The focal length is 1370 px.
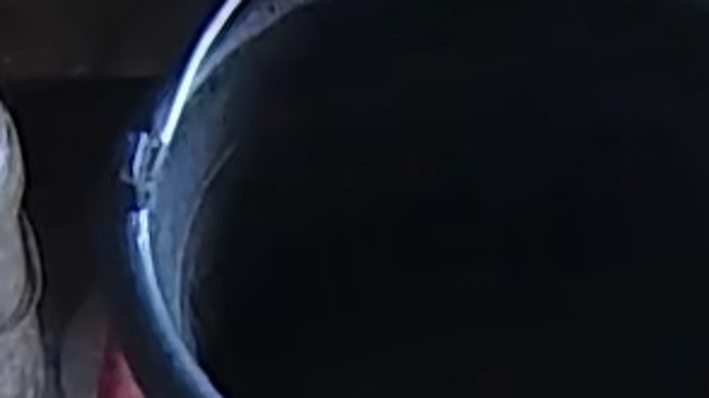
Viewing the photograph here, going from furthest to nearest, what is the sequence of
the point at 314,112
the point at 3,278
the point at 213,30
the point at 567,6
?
the point at 3,278, the point at 314,112, the point at 567,6, the point at 213,30

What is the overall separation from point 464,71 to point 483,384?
21.1cm

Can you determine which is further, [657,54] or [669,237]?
[669,237]

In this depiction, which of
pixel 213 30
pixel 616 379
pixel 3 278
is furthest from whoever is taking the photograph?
pixel 3 278

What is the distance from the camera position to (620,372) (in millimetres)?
750

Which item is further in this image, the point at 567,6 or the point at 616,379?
the point at 616,379

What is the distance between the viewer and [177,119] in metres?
0.468

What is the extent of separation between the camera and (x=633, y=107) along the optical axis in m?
0.642

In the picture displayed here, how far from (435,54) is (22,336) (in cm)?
80.5

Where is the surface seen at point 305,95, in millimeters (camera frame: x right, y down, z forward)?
(-23, -48, 631)

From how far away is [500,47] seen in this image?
0.609 meters

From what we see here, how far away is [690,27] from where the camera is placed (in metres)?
0.597

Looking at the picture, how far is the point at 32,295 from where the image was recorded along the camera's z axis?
1.335 m

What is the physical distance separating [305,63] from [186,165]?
14.5 cm

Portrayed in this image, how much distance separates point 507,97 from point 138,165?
0.818 ft

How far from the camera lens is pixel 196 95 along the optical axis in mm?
480

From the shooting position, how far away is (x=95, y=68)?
139.5cm

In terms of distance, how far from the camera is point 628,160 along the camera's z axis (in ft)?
2.190

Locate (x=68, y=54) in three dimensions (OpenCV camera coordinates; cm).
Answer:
(-29.2, -14.8, 138.6)

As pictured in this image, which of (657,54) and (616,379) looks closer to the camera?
(657,54)

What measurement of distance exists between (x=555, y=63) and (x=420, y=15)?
7.2 centimetres

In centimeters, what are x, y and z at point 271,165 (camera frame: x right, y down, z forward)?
(-4.1, -1.7, 67.0)

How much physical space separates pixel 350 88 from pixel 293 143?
0.160ft
